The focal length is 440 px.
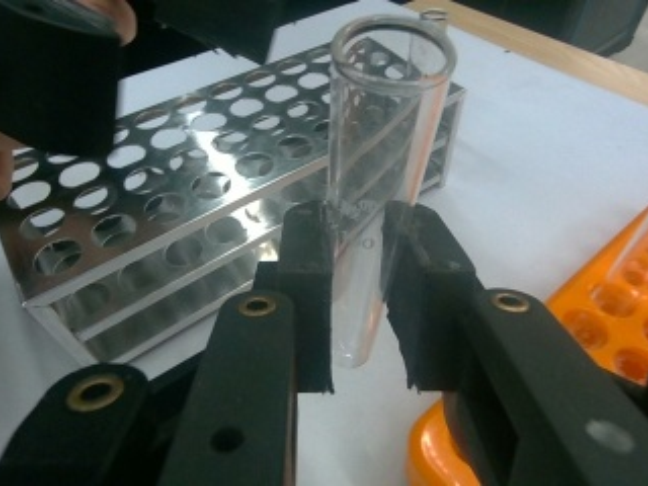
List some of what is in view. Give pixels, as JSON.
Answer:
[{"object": "clear glass test tube", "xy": [373, 183]}]

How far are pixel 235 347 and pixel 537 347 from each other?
0.04 m

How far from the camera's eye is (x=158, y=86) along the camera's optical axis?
406 millimetres

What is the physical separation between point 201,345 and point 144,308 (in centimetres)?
3.4

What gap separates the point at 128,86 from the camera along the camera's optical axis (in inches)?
15.94

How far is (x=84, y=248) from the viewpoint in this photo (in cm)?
18.0

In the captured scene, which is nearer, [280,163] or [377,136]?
[377,136]

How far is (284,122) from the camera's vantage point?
0.23 meters

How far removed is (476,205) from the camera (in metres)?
0.29

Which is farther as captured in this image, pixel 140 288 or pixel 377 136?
pixel 140 288

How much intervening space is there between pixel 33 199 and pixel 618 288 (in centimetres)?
26.2

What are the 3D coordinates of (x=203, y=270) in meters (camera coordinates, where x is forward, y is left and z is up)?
(0.213, 0.058, -0.013)

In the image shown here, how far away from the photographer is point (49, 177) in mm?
210

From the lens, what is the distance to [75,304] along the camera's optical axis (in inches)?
7.67

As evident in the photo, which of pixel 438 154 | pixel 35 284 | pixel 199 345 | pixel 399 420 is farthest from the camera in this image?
pixel 438 154

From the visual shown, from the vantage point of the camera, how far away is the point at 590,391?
0.174 feet

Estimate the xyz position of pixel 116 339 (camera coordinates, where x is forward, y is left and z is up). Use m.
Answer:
(0.214, 0.101, -0.047)

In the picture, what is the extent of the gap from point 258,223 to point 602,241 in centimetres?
20.9
